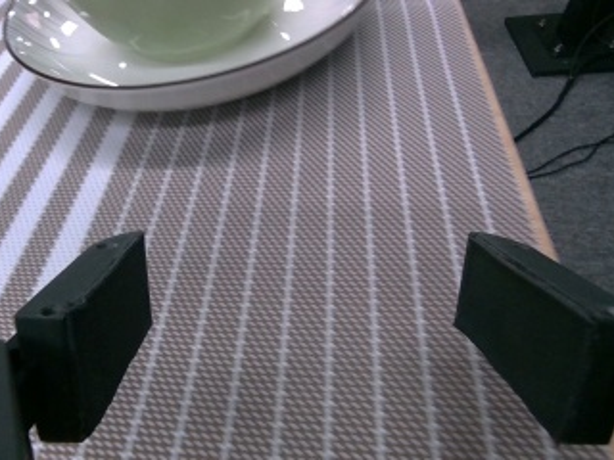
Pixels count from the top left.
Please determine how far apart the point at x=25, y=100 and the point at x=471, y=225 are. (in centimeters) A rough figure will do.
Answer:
approx 22 cm
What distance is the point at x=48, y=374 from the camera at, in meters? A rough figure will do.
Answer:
It's about 0.06 m away.
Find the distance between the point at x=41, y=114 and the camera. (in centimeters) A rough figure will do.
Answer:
19 cm, roughly.
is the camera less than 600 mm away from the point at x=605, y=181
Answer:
No
